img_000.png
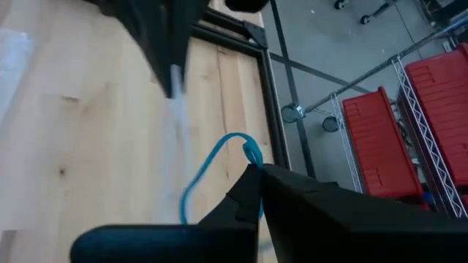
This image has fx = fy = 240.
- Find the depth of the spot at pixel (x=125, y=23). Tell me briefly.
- I'd say 15.1 cm.
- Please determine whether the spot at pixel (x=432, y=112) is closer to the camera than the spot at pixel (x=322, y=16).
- yep
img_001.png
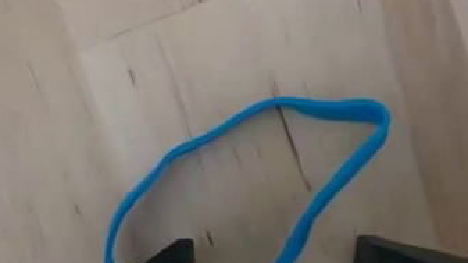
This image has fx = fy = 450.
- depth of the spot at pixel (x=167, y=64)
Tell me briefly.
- Around 10.9 cm.
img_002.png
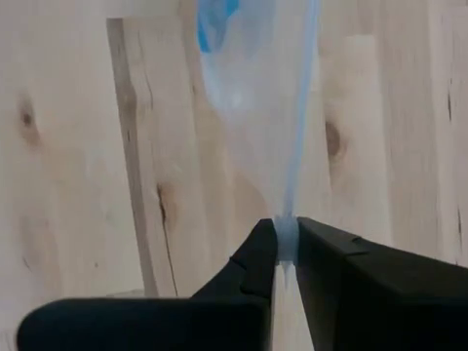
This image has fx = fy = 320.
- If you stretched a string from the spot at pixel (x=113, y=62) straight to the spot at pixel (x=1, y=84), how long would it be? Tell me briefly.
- roughly 6.1 cm
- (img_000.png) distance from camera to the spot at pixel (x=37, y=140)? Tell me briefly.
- Maybe 26.7 cm.
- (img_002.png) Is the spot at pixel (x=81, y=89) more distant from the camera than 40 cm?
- nope
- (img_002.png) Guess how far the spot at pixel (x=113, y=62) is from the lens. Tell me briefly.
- Depth: 18.7 cm.
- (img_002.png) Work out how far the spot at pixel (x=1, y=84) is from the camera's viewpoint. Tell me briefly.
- The camera is 17.9 cm from the spot at pixel (x=1, y=84).
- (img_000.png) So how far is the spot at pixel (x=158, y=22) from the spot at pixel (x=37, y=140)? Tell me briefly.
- Around 24.0 cm.
